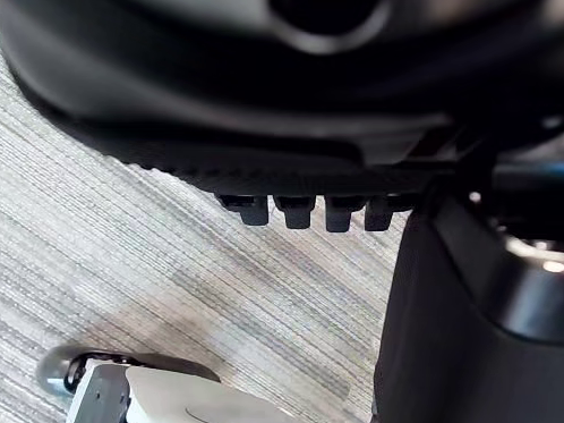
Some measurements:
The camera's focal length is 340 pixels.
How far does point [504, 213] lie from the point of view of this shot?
4.8 cm
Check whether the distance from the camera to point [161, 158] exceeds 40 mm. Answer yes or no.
yes
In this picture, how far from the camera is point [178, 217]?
47.7 cm
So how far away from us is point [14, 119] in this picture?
46.4 cm
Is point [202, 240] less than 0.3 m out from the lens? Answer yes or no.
no
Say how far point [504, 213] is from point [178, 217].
46.2 cm
